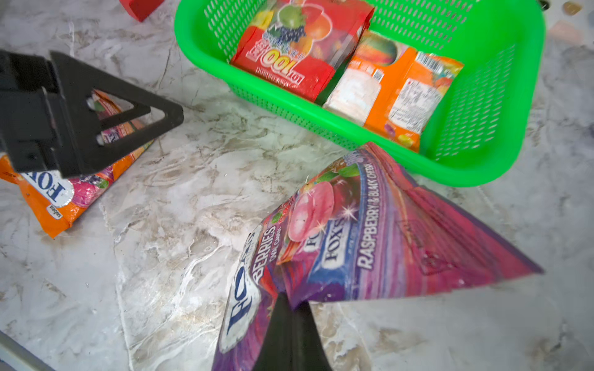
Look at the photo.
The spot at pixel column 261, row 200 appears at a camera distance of 10.9 inches.
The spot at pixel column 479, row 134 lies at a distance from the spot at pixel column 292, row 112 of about 8.2 inches.
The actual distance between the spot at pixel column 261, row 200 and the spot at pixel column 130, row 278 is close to 7.1 inches.
